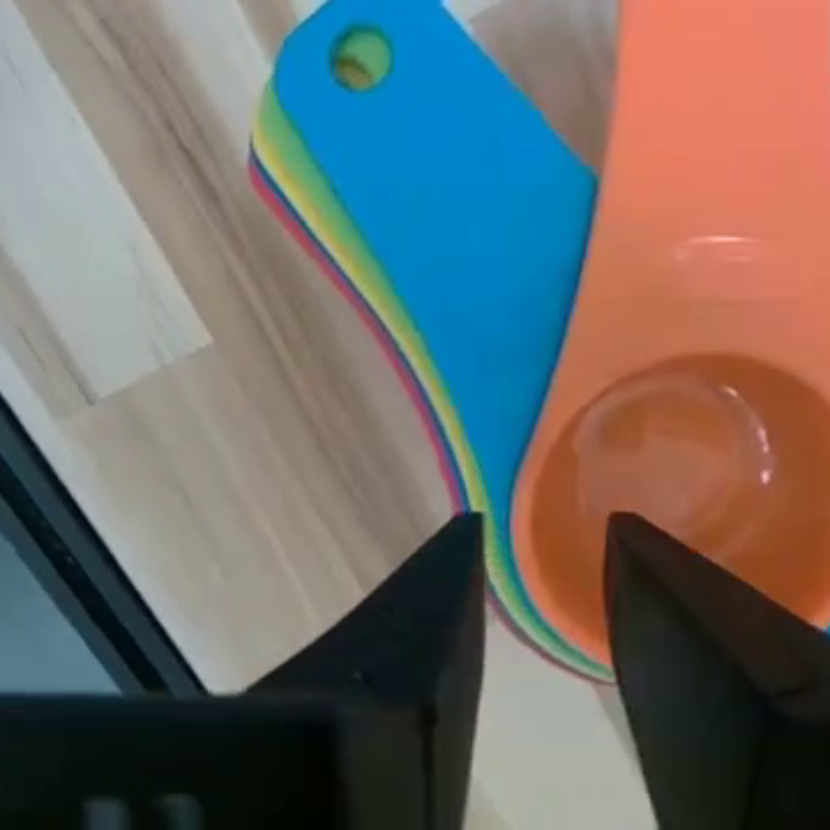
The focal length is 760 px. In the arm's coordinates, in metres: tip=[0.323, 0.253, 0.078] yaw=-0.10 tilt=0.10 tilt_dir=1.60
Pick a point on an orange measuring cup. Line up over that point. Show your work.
Orange measuring cup: pixel (711, 462)
Spot straight below the gripper: (547, 517)
Gap right in the picture ≈ 0.028 m
Gap up in the picture ≈ 0.007 m
Picture right, in the arm's axes = (cos(yaw), sin(yaw)) = (cos(-0.10), sin(-0.10)) = (0.995, -0.100)
Picture up, in the arm's axes = (-sin(yaw), cos(yaw)) = (0.100, 0.995)
Move = gap right · picture right + gap up · picture up = 0.028 · (0.995, -0.100) + 0.007 · (0.100, 0.995) = (0.029, 0.004) m
Target = tip + move = (0.323, 0.253) + (0.029, 0.004) = (0.352, 0.257) m
Distance to move = √(0.029² + 0.004²) = 0.029 m
Lined up before the move (within 0.02 m)? 0.029 ≥ 0.02, so no
